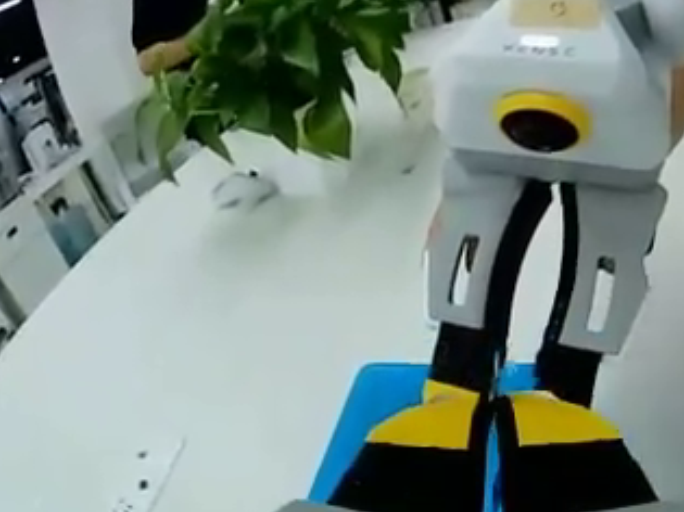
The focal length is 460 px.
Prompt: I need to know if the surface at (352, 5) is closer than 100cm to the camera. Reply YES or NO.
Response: YES

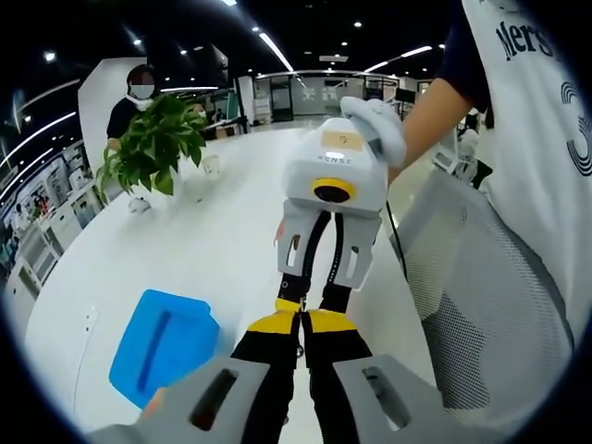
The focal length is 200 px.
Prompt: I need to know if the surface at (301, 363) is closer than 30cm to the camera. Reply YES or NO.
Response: YES

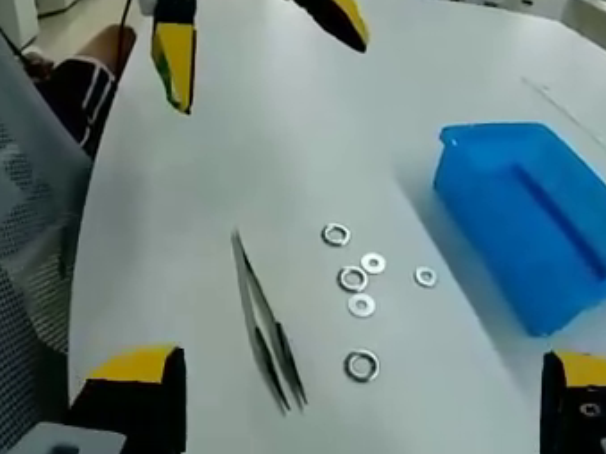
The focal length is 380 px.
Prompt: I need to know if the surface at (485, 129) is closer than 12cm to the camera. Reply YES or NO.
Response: NO

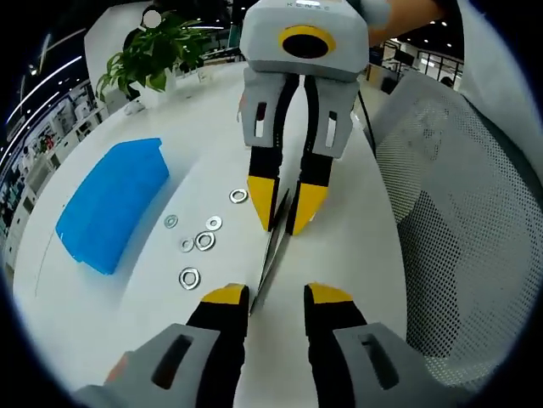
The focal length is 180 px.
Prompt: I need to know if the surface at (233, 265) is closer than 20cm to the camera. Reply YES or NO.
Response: YES

